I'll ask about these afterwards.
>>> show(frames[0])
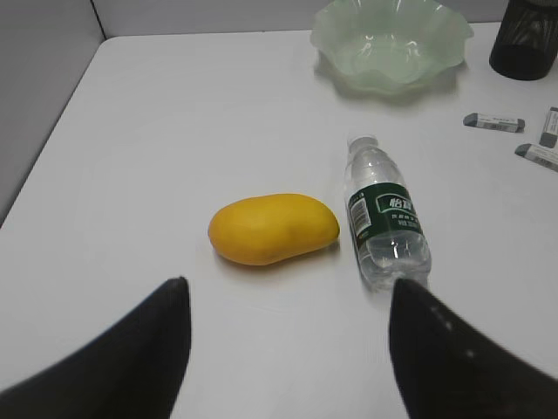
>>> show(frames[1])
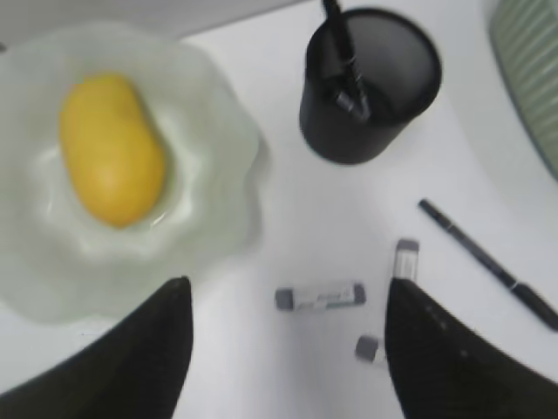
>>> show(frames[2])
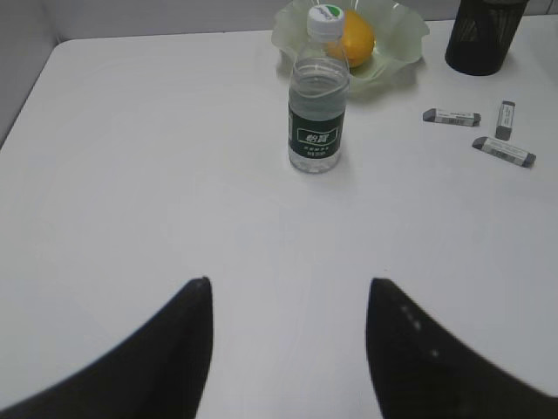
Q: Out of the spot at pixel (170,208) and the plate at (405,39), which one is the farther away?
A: The plate at (405,39).
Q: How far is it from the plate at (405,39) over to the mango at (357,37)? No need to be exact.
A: 77 millimeters.
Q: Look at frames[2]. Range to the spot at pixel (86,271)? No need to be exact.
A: 401 millimeters.
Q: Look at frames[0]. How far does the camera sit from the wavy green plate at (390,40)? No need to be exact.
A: 646 millimeters.
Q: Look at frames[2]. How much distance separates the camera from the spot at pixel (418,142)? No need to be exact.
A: 511 millimeters.
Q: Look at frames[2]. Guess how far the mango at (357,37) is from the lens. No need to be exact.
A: 570 millimeters.
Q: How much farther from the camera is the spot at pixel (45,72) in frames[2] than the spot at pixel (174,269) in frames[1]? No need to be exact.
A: 330 millimeters.
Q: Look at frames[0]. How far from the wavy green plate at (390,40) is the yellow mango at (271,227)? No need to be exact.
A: 416 millimeters.
